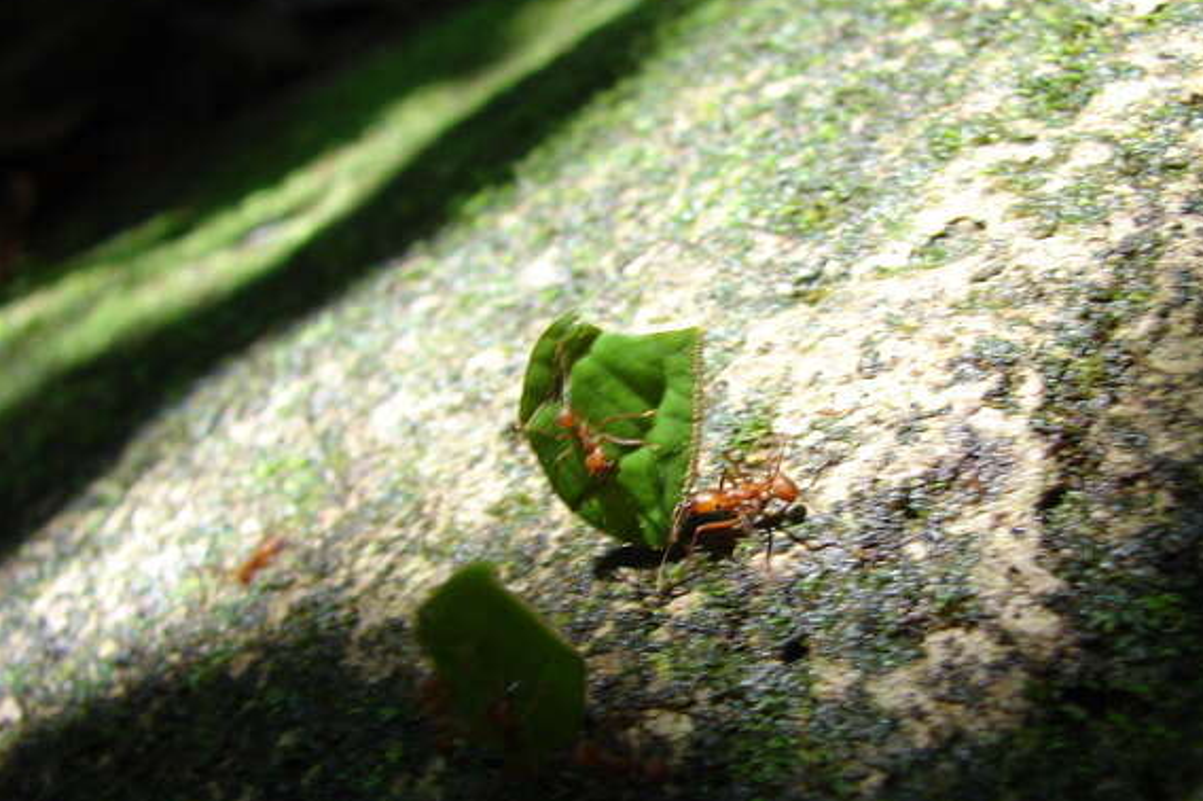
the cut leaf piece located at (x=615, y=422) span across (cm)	1.1
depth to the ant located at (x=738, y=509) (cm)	11.0
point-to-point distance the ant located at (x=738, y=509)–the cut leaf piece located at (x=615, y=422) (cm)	0.9
